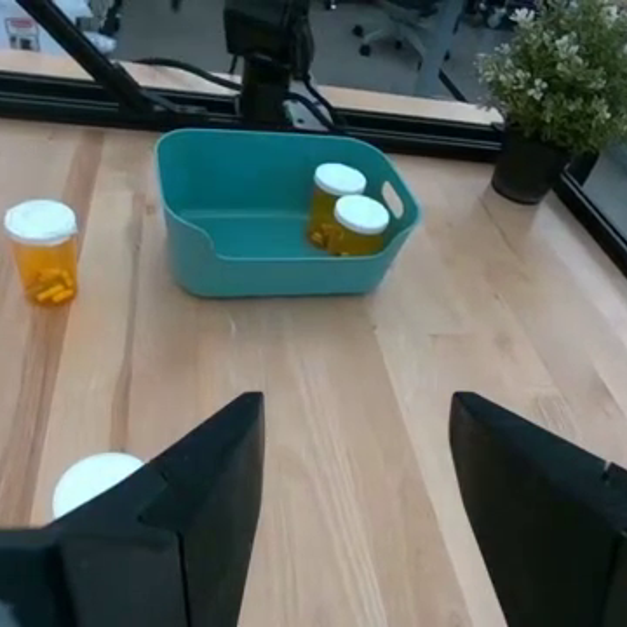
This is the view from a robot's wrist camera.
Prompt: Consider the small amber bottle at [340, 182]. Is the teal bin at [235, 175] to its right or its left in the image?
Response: left

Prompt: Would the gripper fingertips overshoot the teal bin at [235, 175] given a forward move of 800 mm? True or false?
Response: true

